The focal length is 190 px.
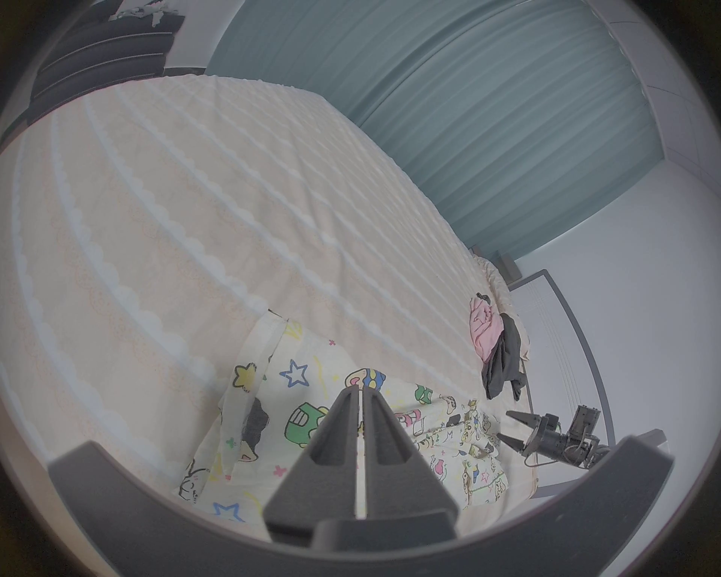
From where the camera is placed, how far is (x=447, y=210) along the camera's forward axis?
1388mm

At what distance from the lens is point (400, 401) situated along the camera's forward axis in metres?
0.227

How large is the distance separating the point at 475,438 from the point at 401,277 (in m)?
0.356

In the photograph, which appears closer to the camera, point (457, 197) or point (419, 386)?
point (419, 386)

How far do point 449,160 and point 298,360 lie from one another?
1535mm

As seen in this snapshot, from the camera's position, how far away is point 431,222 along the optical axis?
0.827 meters

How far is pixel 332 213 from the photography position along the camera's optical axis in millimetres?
329

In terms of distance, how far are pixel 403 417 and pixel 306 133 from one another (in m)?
0.656

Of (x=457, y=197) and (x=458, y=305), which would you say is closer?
(x=458, y=305)

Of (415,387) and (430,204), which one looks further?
(430,204)

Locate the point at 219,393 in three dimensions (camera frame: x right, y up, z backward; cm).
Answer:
(-11.0, -8.2, -12.0)

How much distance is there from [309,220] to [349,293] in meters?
0.126

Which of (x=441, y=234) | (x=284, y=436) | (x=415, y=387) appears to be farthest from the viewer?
(x=441, y=234)

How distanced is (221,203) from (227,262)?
0.272 ft

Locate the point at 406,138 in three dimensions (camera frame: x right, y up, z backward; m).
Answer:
(0.319, 1.035, -1.123)

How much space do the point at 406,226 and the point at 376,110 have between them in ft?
3.720

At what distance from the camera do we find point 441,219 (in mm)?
1061

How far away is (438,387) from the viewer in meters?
0.309

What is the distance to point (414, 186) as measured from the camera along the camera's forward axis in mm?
1000

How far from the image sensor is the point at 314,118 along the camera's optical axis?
1.806 feet

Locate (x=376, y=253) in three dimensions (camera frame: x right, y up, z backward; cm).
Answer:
(3.1, 6.6, -36.9)

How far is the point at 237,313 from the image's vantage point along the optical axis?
160 mm

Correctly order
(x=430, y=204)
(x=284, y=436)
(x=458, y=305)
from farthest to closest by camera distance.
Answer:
(x=430, y=204) > (x=458, y=305) > (x=284, y=436)
